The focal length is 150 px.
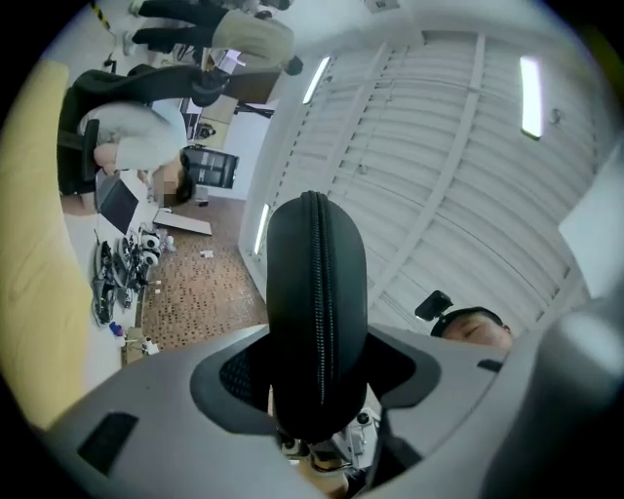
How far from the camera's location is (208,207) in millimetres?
5518

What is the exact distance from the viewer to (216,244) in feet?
12.79

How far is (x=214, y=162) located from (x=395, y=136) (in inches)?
299.80

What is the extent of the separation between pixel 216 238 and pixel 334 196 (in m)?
3.90

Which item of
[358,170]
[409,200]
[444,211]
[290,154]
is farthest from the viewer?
[290,154]

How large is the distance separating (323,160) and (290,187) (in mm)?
989

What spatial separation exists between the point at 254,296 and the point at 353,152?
3.35 m

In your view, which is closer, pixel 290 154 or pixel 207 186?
pixel 290 154

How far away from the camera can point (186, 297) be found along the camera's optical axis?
221.8 centimetres

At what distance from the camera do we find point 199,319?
6.678 ft

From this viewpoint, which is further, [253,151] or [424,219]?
[253,151]

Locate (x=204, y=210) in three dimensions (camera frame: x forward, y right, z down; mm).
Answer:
(5150, -4597, -1716)

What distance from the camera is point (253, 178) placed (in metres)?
3.45

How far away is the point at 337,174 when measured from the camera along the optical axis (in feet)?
7.11

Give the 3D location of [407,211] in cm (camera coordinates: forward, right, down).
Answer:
(151.0, 106.1, -46.6)

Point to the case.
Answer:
(315,322)

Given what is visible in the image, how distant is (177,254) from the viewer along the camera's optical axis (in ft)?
9.38

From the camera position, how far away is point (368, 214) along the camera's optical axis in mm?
1865
